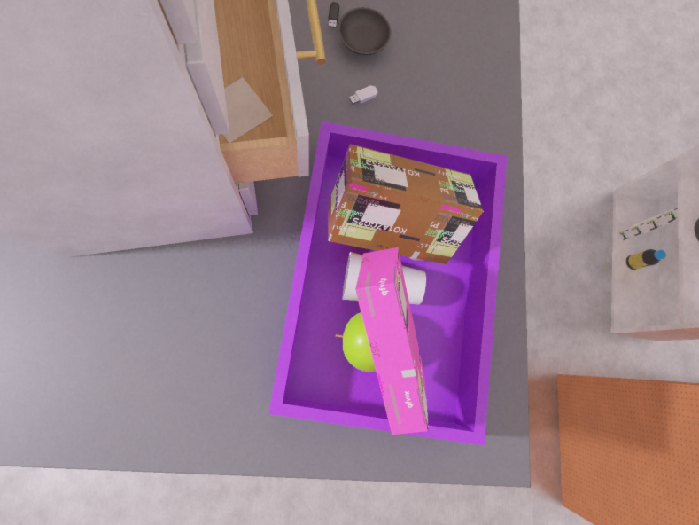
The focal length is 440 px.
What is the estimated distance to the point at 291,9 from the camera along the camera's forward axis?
0.714 meters

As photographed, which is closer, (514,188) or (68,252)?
(68,252)

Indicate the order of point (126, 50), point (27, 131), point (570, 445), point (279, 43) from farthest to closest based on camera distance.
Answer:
point (570, 445), point (279, 43), point (27, 131), point (126, 50)

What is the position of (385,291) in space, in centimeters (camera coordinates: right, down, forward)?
(3.4, 2.7, 41.1)

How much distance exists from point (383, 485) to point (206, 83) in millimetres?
1324

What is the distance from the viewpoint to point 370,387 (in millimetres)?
603

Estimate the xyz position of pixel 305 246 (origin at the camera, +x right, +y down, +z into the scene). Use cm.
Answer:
(-5.6, -2.0, 56.1)

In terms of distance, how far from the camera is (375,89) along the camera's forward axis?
27.15 inches

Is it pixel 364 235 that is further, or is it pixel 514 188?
pixel 514 188

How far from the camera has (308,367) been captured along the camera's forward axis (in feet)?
1.972

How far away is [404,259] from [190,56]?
41.6cm

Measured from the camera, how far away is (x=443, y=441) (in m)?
0.601

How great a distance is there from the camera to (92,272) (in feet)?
1.977

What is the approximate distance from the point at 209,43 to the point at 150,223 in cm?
25.9

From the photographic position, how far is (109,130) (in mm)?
322

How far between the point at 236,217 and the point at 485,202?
1.129 feet

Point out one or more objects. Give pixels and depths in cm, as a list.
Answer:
- plug (333, 14): 70.8 cm
- tile (244, 110): 52.3 cm
- box (401, 206): 49.0 cm

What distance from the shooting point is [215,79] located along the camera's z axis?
0.348 metres
